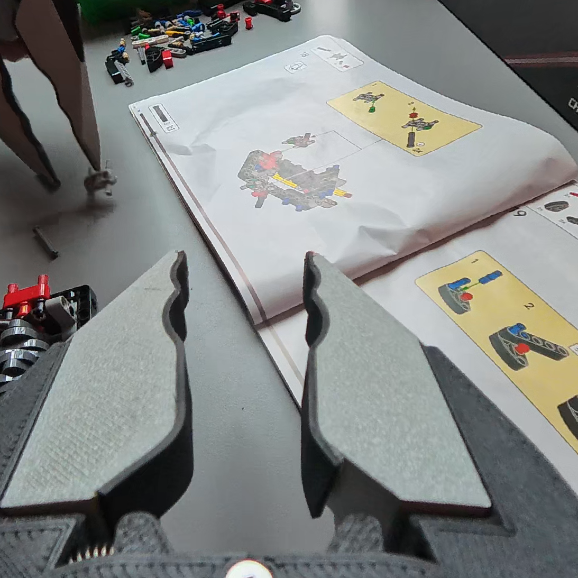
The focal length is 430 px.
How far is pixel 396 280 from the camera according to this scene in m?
0.214

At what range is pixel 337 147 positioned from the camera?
0.284m

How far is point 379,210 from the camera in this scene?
0.234m

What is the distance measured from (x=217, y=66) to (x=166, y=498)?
15.87 inches

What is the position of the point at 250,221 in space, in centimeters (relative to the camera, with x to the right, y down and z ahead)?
(-2.3, -3.7, 23.9)

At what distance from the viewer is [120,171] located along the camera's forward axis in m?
0.302

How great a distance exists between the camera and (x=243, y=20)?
0.453 m

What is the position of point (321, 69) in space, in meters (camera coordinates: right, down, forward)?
(0.025, -0.181, 0.361)

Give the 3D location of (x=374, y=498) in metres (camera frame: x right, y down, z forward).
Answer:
(0.013, 0.032, 0.066)

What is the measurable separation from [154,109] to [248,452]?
0.968 ft

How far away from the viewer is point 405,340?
0.323ft

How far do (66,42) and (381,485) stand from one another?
28.7 cm

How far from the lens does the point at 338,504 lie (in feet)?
0.240

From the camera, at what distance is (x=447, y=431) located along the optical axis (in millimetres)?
77

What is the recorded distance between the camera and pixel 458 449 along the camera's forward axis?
0.074m
